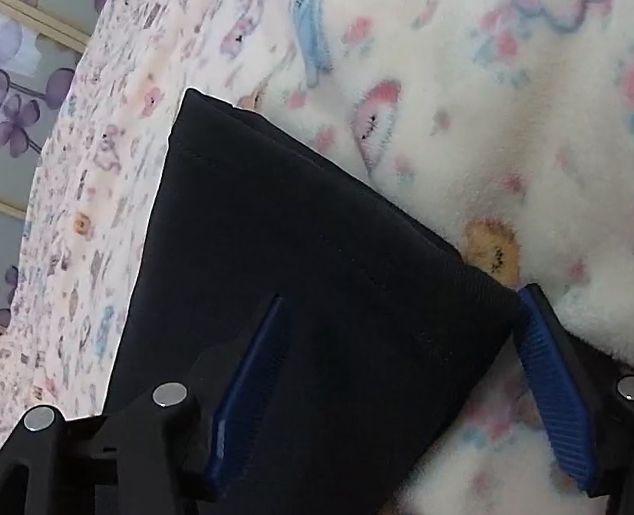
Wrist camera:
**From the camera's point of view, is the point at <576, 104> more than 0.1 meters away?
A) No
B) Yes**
A

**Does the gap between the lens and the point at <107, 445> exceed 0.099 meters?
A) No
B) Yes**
A

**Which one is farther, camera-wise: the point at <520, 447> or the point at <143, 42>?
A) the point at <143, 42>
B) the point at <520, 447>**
A

